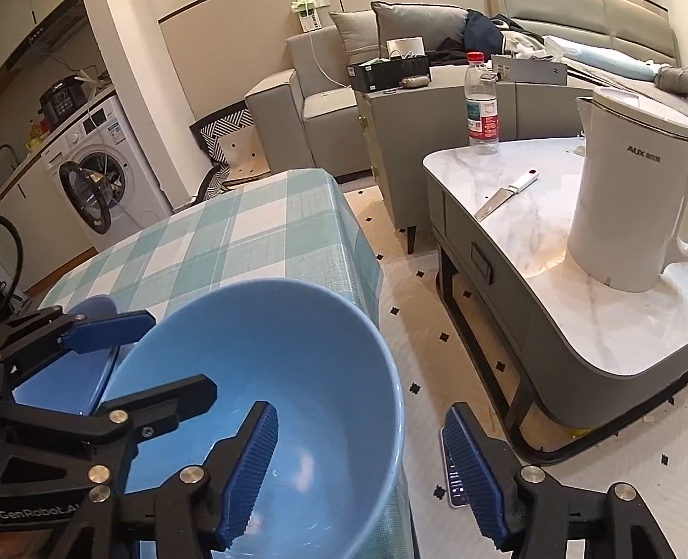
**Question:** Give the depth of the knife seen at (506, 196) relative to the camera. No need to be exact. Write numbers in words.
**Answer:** Four hundred ninety-eight millimetres.

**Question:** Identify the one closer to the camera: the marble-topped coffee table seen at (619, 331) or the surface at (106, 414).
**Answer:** The surface at (106, 414).

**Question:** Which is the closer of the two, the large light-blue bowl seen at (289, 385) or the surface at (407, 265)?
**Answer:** The large light-blue bowl seen at (289, 385).

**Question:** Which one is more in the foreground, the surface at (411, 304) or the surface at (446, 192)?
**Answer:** The surface at (446, 192).

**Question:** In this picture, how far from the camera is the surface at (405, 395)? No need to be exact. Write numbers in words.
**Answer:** Six hundred sixty-seven millimetres.

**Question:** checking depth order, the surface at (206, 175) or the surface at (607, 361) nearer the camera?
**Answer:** The surface at (607, 361).

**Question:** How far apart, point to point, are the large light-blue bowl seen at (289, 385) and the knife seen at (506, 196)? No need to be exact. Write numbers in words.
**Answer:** Four hundred seventy-seven millimetres.

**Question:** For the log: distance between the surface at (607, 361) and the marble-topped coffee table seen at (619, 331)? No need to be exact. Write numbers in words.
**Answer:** Forty-nine millimetres.

